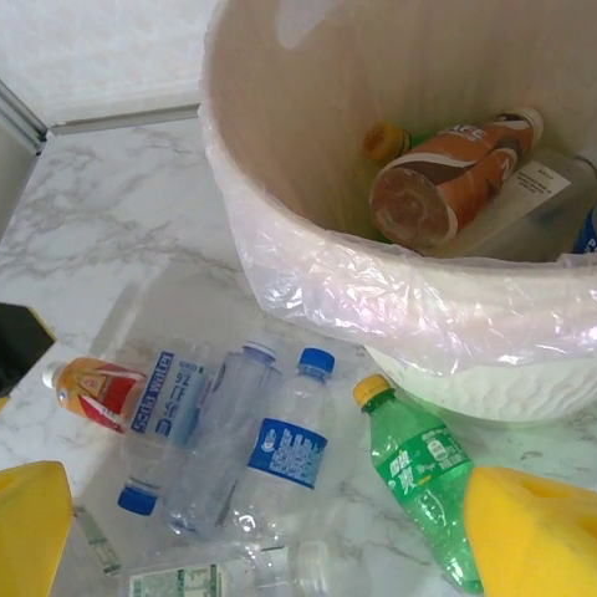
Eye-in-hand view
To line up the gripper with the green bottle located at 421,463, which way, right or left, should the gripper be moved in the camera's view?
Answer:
right
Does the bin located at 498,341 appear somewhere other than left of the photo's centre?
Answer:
yes
